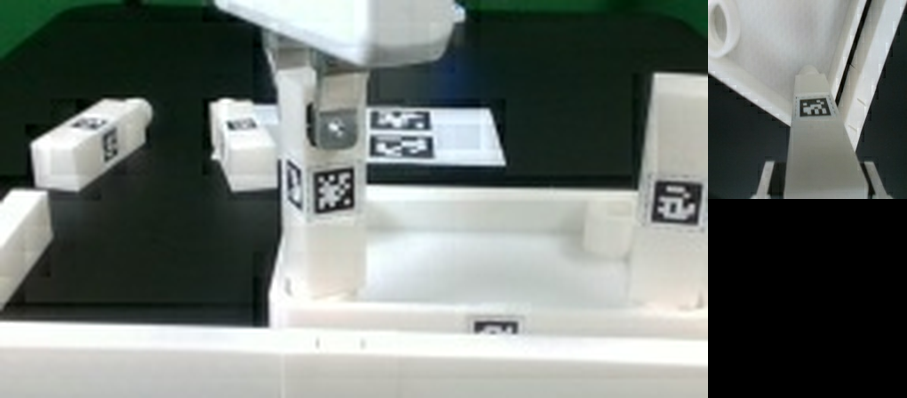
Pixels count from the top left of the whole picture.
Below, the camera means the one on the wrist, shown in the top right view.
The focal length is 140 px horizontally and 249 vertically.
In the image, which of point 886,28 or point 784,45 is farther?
point 784,45

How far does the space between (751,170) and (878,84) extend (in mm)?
185

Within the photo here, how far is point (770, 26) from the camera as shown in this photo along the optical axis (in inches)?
6.43

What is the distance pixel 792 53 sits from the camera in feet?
0.56

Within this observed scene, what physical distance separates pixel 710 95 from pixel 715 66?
4.7 cm

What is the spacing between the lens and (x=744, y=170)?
196 millimetres

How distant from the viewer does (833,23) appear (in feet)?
0.55

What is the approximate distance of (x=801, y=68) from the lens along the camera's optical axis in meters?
0.17

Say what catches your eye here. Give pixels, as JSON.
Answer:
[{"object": "leg", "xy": [819, 133]}]

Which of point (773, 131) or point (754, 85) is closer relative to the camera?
point (754, 85)

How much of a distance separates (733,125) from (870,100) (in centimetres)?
17.0

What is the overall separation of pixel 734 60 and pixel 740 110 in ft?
0.12

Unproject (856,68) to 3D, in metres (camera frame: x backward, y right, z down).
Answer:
(-0.162, 0.055, -0.019)

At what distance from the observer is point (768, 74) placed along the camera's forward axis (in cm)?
17.3

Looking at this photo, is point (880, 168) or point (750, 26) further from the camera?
point (880, 168)

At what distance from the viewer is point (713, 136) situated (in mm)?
183

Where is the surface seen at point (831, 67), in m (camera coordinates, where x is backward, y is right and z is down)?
(-0.174, 0.027, -0.021)

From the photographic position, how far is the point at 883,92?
0.19 meters
